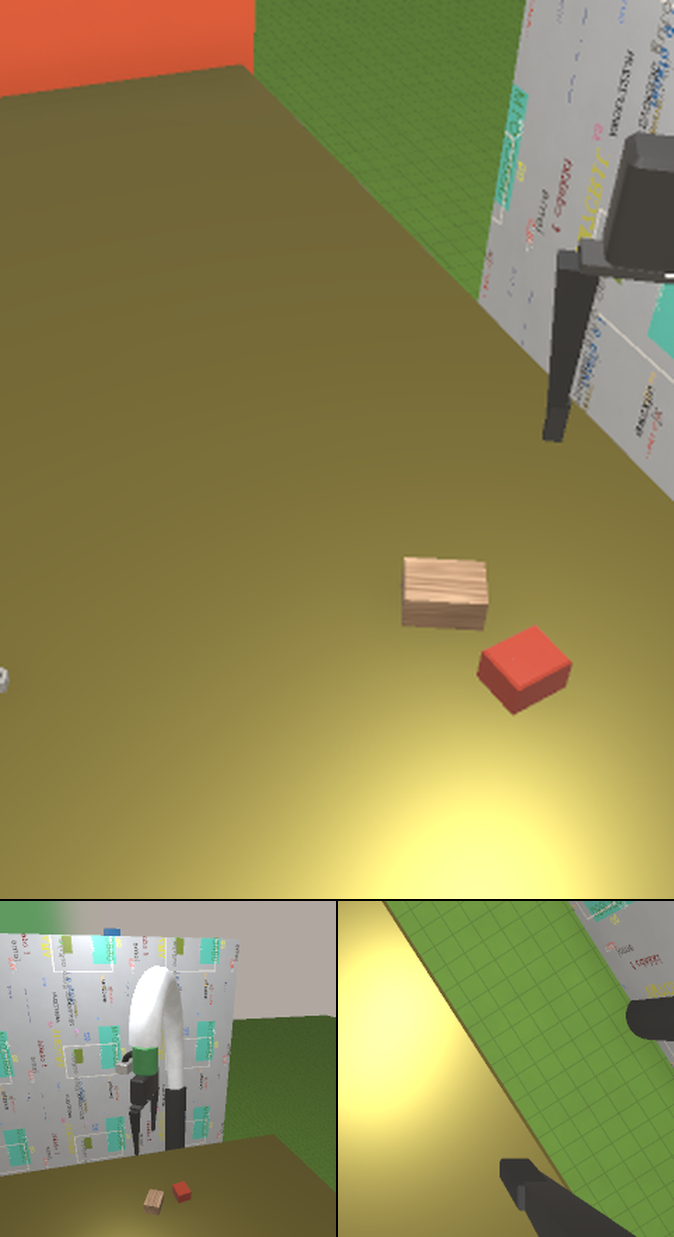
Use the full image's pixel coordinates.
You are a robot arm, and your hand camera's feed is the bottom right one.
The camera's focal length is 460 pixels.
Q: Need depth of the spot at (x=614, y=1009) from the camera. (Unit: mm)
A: Approximately 901 millimetres
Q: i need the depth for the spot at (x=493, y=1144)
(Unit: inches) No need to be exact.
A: Approximately 10 inches
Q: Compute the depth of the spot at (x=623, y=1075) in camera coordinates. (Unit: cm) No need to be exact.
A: Approximately 92 centimetres
